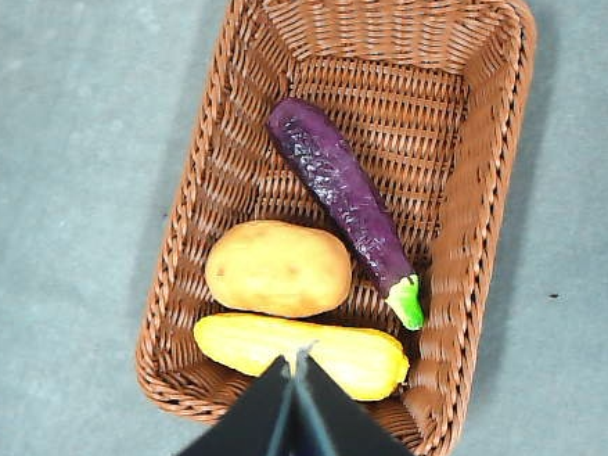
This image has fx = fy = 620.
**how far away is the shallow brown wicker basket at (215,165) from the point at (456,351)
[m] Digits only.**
0.189

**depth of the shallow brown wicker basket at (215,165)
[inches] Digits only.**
16.0

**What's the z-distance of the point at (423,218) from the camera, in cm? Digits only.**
41.8

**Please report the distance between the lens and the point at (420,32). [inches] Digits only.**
16.4

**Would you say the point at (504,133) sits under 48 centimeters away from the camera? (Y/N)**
Y

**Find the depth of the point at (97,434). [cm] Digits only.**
43.3

